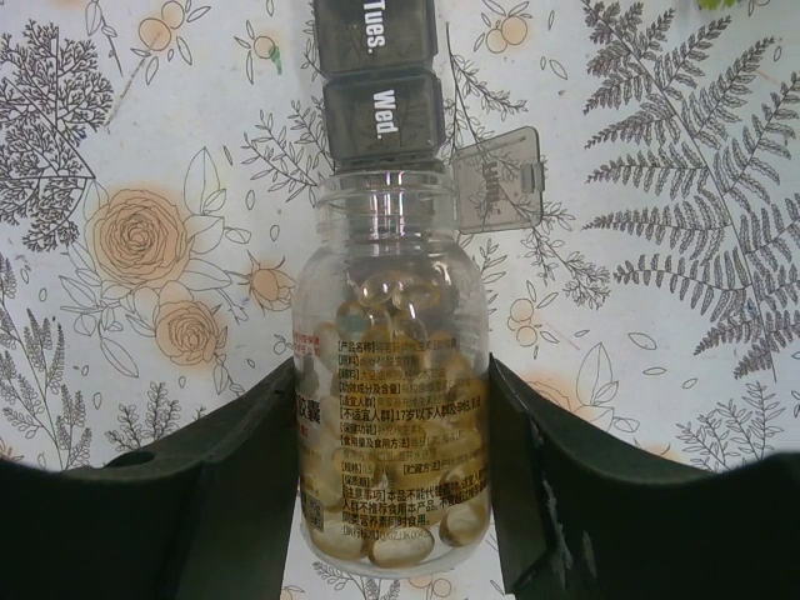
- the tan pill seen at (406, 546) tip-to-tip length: 1.4 centimetres
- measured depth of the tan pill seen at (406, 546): 10.9 centimetres
